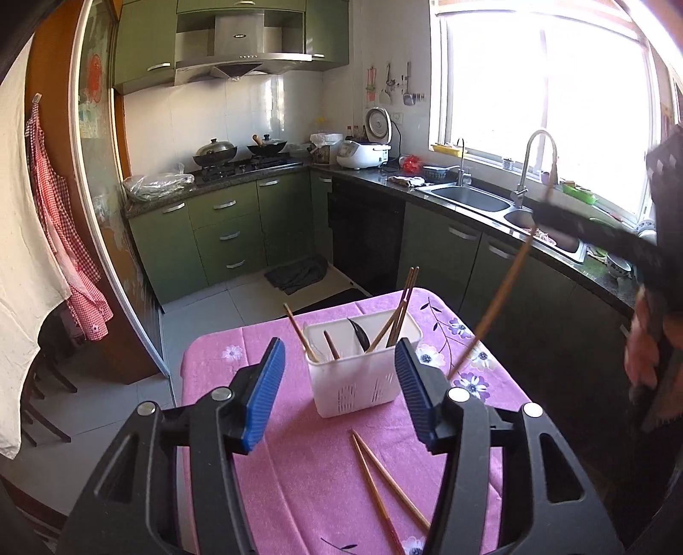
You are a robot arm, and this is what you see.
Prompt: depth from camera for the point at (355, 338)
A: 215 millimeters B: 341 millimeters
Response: B

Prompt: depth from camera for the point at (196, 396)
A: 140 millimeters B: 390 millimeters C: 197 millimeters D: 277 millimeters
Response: B

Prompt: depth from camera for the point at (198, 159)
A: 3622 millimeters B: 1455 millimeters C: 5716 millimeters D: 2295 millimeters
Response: B

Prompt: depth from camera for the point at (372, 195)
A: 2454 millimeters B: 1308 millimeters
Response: B

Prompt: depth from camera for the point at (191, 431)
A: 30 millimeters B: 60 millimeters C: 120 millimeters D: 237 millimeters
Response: B

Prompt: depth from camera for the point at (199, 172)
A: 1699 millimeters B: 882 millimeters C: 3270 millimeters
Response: A

